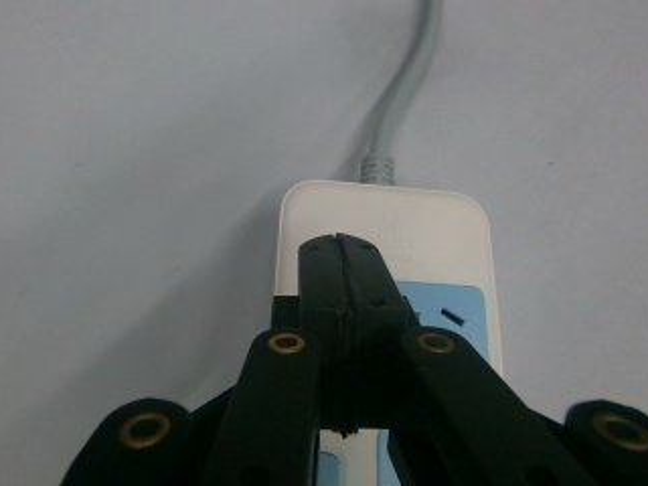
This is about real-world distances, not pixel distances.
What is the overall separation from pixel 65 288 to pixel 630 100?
0.845 ft

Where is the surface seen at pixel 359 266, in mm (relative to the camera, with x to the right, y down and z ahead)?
(7, 5, 95)

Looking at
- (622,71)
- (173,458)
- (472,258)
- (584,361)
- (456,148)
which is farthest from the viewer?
(622,71)

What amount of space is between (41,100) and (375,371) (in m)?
0.18

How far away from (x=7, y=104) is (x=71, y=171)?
4.2 centimetres

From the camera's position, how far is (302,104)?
0.618 feet

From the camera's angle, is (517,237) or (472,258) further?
(517,237)

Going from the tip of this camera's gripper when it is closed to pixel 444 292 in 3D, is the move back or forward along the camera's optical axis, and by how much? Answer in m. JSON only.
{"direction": "forward", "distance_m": 0.025}

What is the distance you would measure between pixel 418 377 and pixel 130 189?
0.14m

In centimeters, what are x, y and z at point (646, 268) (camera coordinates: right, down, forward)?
(13.1, 1.0, 18.7)

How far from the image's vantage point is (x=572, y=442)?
5.9cm

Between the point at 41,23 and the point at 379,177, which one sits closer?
the point at 379,177

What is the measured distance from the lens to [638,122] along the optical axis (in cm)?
21.1

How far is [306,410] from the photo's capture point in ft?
0.19

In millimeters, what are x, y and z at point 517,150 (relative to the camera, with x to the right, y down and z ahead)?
(84, -40, 197)

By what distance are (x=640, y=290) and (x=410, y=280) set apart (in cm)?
11.0

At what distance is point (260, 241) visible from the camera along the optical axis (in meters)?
0.17

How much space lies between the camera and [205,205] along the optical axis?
0.17 meters

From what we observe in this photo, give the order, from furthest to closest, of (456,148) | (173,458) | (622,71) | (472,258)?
(622,71)
(456,148)
(472,258)
(173,458)

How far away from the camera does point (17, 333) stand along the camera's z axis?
0.14 m

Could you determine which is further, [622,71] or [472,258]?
[622,71]

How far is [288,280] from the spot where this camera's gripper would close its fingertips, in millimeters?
21

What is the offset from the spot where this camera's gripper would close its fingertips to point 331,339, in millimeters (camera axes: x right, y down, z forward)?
(0, 10, -34)

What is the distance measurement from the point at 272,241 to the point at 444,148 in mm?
85

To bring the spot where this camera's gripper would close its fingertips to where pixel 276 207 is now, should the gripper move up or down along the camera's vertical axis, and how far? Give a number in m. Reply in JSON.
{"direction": "up", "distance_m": 0.021}

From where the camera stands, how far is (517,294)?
0.578ft

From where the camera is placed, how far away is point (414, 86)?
0.20 meters
